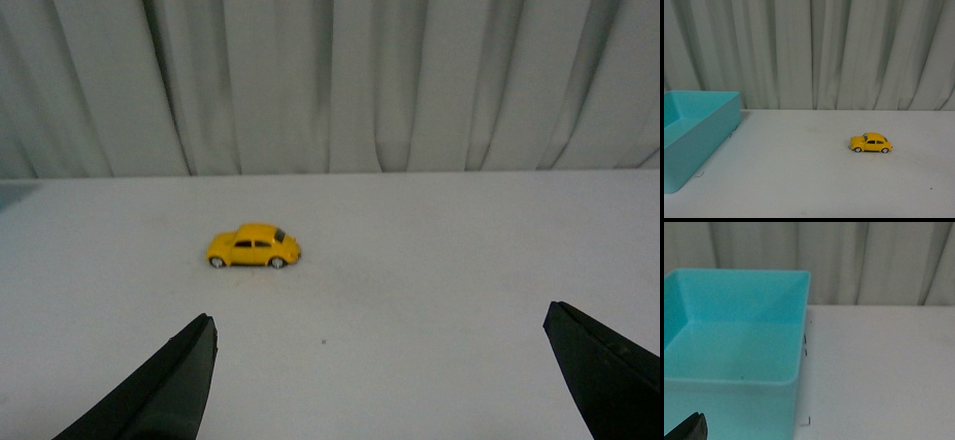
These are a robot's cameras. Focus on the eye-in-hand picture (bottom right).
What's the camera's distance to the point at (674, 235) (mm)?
Somewhere near 578 millimetres.
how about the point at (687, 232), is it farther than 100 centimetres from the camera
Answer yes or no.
No
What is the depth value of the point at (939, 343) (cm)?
62.6 centimetres, roughly.
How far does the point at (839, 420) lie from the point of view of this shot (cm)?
Roughly 42.0 centimetres from the viewpoint.
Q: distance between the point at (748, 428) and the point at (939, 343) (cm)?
About 44.4 centimetres.
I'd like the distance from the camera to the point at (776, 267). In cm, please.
The camera is 62.1 centimetres from the point at (776, 267).
